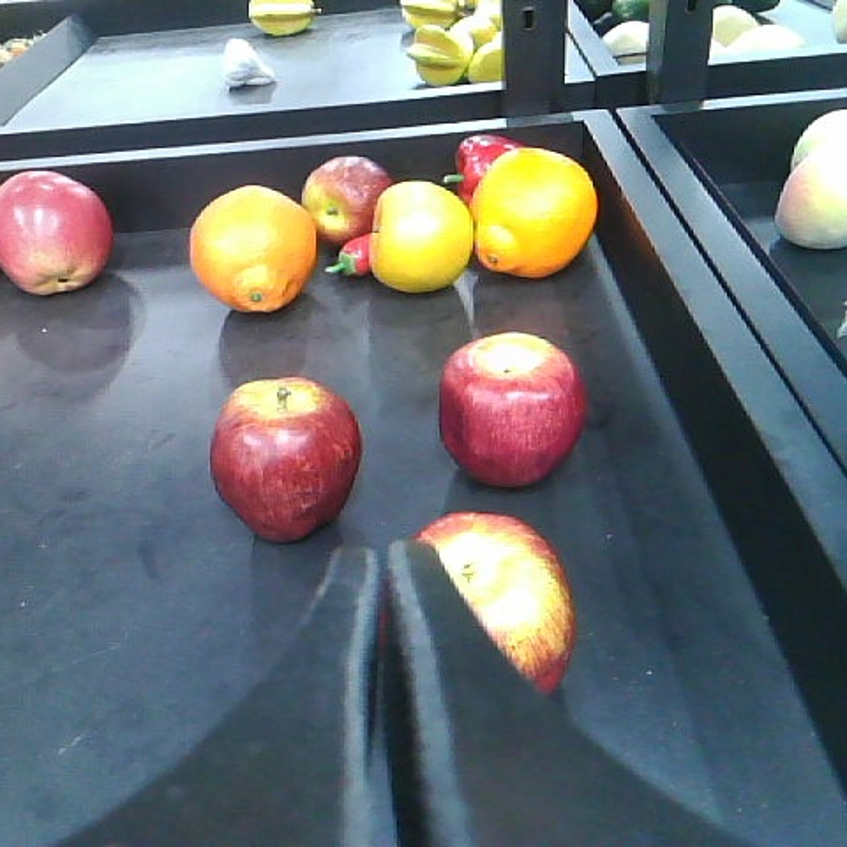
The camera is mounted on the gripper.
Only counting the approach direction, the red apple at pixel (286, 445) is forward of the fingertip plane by 11 in.
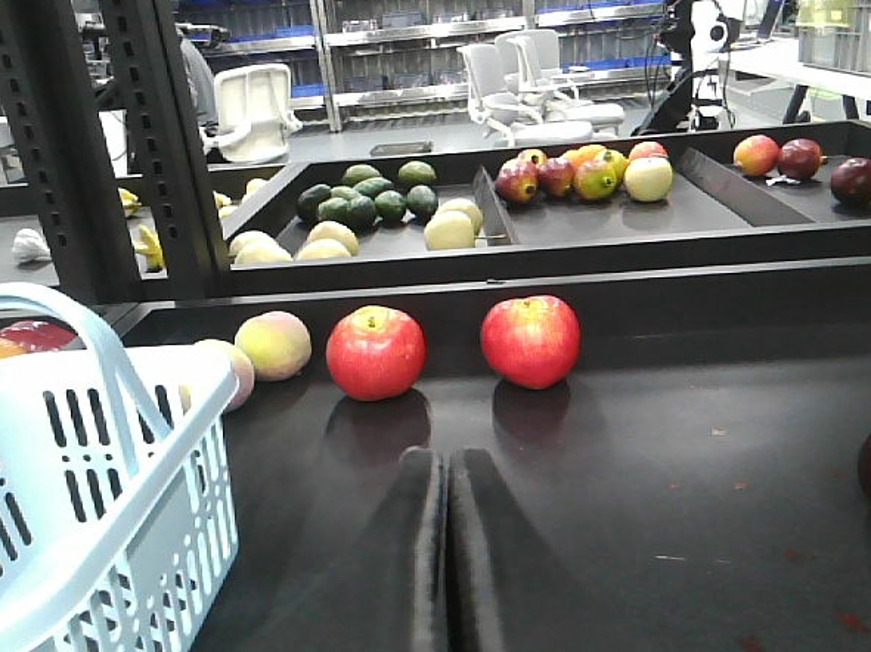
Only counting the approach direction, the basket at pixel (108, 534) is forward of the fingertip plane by 7 in.
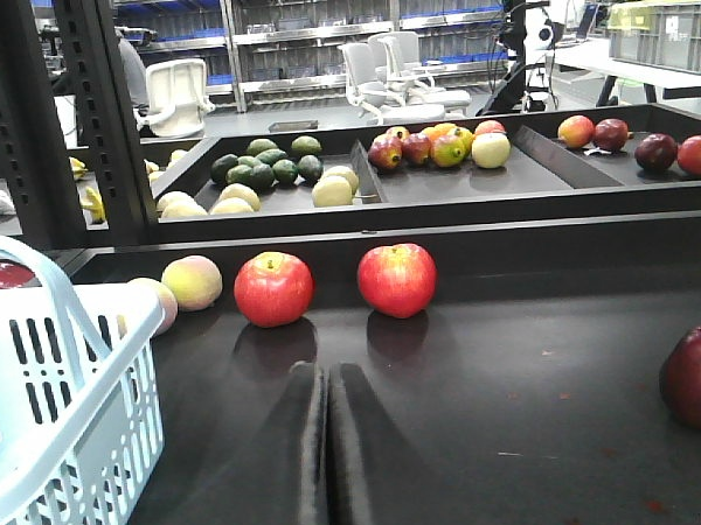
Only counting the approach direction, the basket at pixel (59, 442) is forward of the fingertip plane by 7 in.
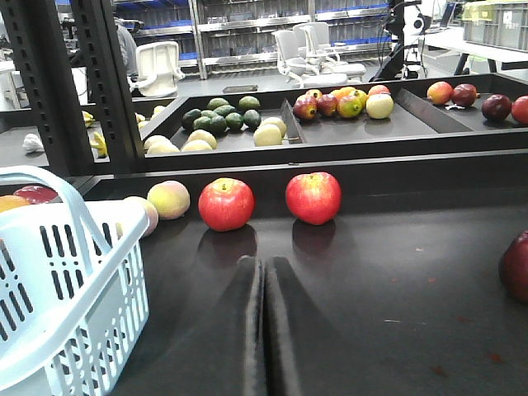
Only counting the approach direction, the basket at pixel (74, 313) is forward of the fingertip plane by 6 in.
